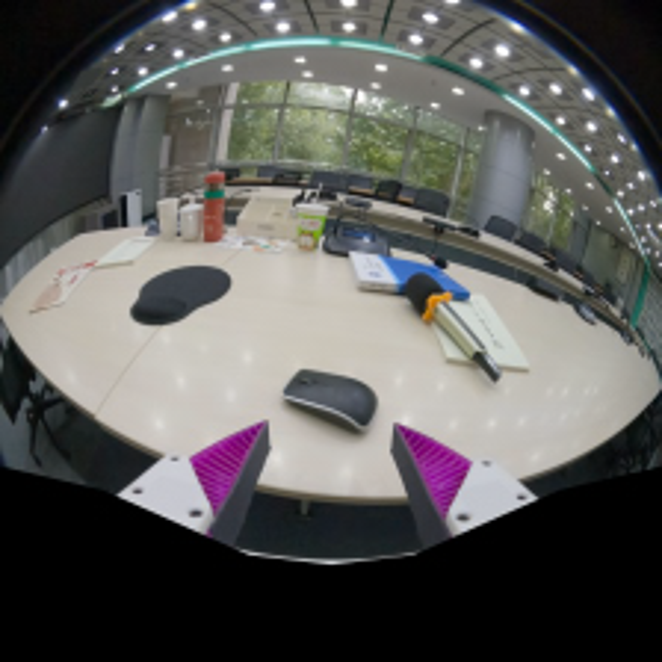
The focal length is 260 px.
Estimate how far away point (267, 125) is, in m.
3.860
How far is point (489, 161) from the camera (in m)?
2.876
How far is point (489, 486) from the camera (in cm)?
7.3
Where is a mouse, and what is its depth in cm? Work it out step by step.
Pixel: (347, 403)
Endpoints: (289, 383), (374, 411)
Apparent size = √((374 - 289)² + (411 - 383)²) = 89 px
Real size ≈ 10.0 cm
Distance from the camera = focal length · real size / apparent size = 260 · 10.0 / 89 = 29.2 cm
